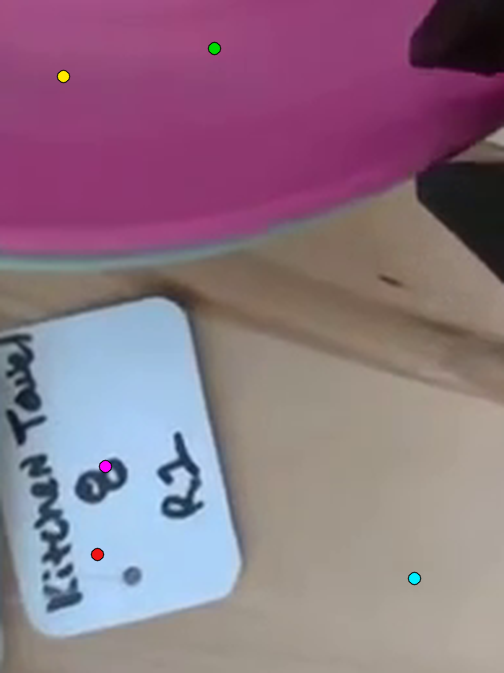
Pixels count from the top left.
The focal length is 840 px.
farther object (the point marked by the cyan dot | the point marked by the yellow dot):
the point marked by the cyan dot
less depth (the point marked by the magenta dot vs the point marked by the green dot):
the point marked by the green dot
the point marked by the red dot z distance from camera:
0.147 metres
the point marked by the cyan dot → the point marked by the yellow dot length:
0.103 metres
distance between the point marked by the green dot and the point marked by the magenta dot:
0.071 metres
